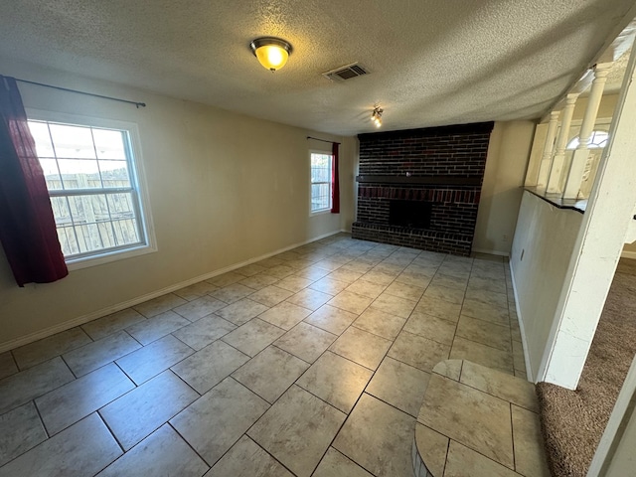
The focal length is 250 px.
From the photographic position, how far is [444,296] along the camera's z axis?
306 centimetres

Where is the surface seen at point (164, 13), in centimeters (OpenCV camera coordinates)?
(-86, -125, 138)

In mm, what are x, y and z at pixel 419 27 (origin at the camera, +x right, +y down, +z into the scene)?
(616, -1278, 1496)

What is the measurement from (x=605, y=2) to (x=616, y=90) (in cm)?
284

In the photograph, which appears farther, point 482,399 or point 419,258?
point 419,258

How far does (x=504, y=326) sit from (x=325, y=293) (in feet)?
6.24

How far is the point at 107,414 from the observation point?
5.14 feet

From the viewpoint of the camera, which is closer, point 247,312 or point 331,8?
point 331,8

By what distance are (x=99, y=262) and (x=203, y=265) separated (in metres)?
1.17

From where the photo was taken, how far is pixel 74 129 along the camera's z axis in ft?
7.73

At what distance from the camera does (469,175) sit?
450cm

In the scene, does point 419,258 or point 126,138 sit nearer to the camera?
point 126,138

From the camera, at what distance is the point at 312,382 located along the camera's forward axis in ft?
5.94

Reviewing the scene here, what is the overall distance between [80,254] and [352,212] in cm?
515

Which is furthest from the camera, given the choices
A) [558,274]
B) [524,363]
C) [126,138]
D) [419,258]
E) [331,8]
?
[419,258]

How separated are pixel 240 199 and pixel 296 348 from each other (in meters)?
2.58

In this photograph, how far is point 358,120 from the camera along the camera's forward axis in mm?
4059

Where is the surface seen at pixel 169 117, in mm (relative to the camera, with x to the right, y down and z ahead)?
(-1751, -1423, 2914)

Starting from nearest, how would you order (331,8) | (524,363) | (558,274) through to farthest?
(331,8), (558,274), (524,363)

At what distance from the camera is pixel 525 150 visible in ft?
13.5

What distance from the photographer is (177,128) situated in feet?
9.85

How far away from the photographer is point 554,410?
130 cm

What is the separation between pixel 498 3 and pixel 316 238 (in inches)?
185
